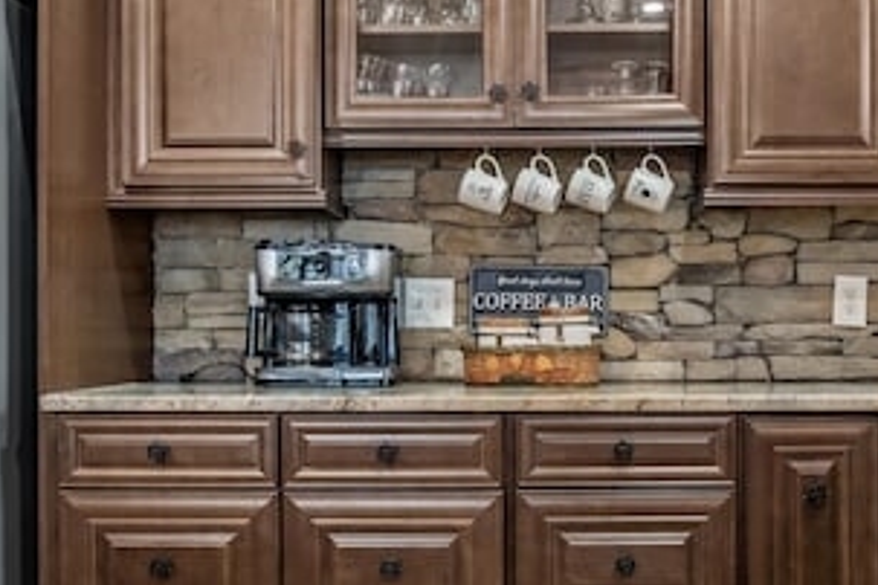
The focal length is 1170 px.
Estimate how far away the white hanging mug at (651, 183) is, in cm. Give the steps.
Edge pixels: (661, 156), (637, 208)
True size ≈ 14.5 cm
Size in the image = √((661 - 637)² + (208 - 156)²) = 57 px
Distance = focal length × true size / size in the image = 1170 × 14.5 / 57 = 297.6 cm
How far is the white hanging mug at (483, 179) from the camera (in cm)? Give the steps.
Edge pixels: (485, 151), (486, 213)
True size ≈ 16.0 cm
Size in the image = √((486 - 485)² + (213 - 151)²) = 62 px
Distance = focal length × true size / size in the image = 1170 × 16.0 / 62 = 301.9 cm
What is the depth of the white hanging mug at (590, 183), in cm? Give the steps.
Edge pixels: (596, 151), (596, 214)
True size ≈ 15.8 cm
Size in the image = 214 - 151 = 63 px
Distance = focal length × true size / size in the image = 1170 × 15.8 / 63 = 293.4 cm
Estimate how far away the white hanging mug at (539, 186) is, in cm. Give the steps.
Edge pixels: (538, 152), (538, 213)
True size ≈ 15.6 cm
Size in the image = 213 - 152 = 61 px
Distance = focal length × true size / size in the image = 1170 × 15.6 / 61 = 299.2 cm
